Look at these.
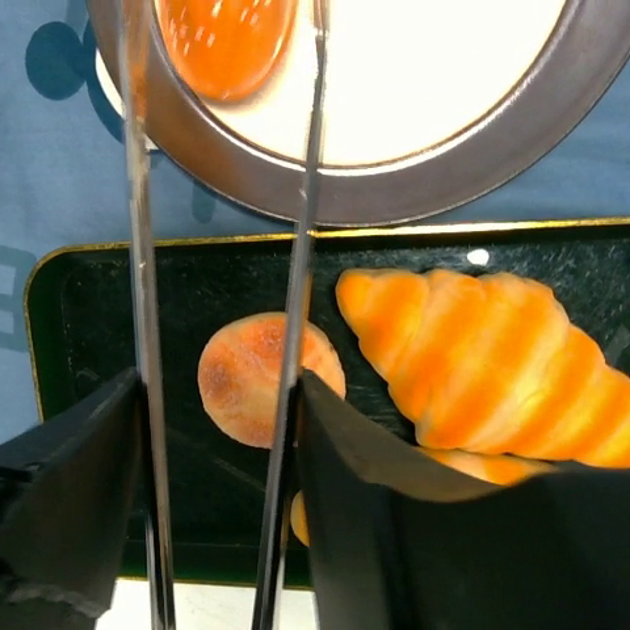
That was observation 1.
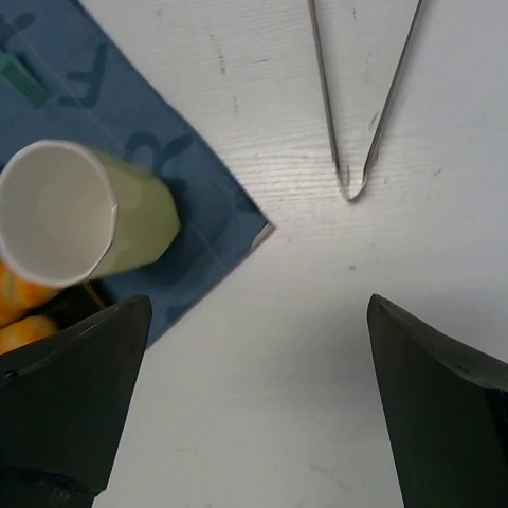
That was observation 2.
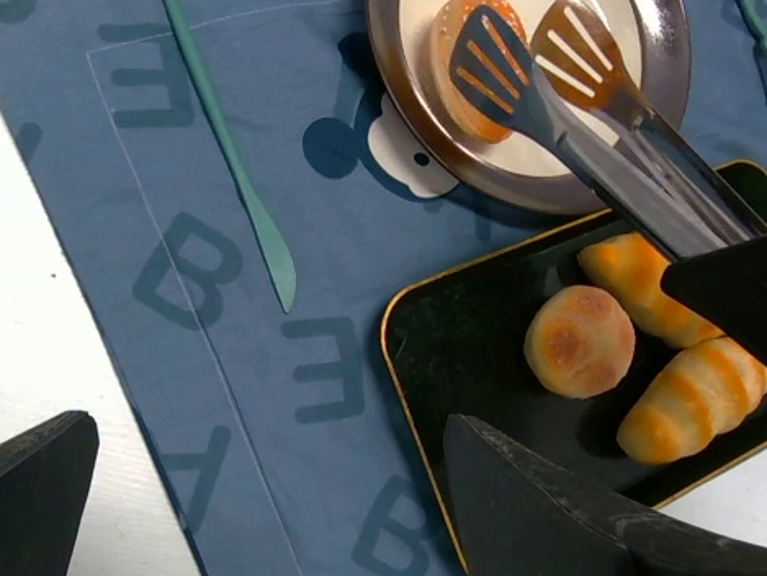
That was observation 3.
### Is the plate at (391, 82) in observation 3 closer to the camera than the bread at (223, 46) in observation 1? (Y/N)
N

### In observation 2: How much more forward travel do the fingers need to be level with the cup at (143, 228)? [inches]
3.8 inches

